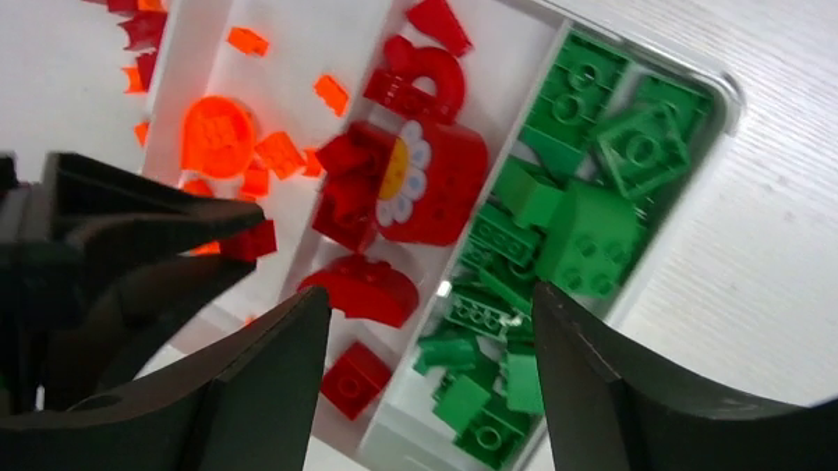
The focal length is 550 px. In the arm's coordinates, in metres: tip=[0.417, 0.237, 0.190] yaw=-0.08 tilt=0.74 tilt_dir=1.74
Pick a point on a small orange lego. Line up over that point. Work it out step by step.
Small orange lego: pixel (246, 39)
Where the gripper would land: (493, 224)
Gap right in the picture ≈ -0.138 m
Gap up in the picture ≈ 0.095 m
Picture right, in the arm's axes = (cos(yaw), sin(yaw)) = (cos(-0.08), sin(-0.08)) = (0.997, -0.080)
Picture up, in the arm's axes = (-sin(yaw), cos(yaw)) = (0.080, 0.997)
Move = gap right × picture right + gap up × picture up = -0.138 × (0.997, -0.080) + 0.095 × (0.080, 0.997) = (-0.130, 0.106) m
New position = tip + move = (0.417, 0.237) + (-0.130, 0.106) = (0.287, 0.343) m
Distance to move = √((-0.130)² + 0.106²) = 0.168 m
Lined up already (within 0.02 m)? 0.168 ≥ 0.02, so no
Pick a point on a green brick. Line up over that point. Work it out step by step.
Green brick: pixel (593, 233)
Where the gripper would land: (493, 224)
Gap right in the picture ≈ 0.045 m
Gap up in the picture ≈ 0.000 m
Picture right, in the arm's axes = (cos(yaw), sin(yaw)) = (cos(-0.08), sin(-0.08)) = (0.997, -0.080)
Picture up, in the arm's axes = (-sin(yaw), cos(yaw)) = (0.080, 0.997)
Move = gap right × picture right + gap up × picture up = 0.045 × (0.997, -0.080) + 0.000 × (0.080, 0.997) = (0.045, -0.004) m
New position = tip + move = (0.417, 0.237) + (0.045, -0.004) = (0.462, 0.233) m
Distance to move = √(0.045² + (-0.004)²) = 0.045 m
Lined up already (within 0.02 m)? 0.045 ≥ 0.02, so no
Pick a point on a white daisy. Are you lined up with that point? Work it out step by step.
White daisy: pixel (405, 184)
Where the gripper would land: (493, 224)
Gap right in the picture ≈ -0.043 m
Gap up in the picture ≈ 0.019 m
Picture right, in the arm's axes = (cos(yaw), sin(yaw)) = (cos(-0.08), sin(-0.08)) = (0.997, -0.080)
Picture up, in the arm's axes = (-sin(yaw), cos(yaw)) = (0.080, 0.997)
Move = gap right × picture right + gap up × picture up = -0.043 × (0.997, -0.080) + 0.019 × (0.080, 0.997) = (-0.041, 0.022) m
New position = tip + move = (0.417, 0.237) + (-0.041, 0.022) = (0.376, 0.259) m
Distance to move = √((-0.041)² + 0.022²) = 0.047 m
Lined up (within 0.02 m)? 0.047 ≥ 0.02, so no
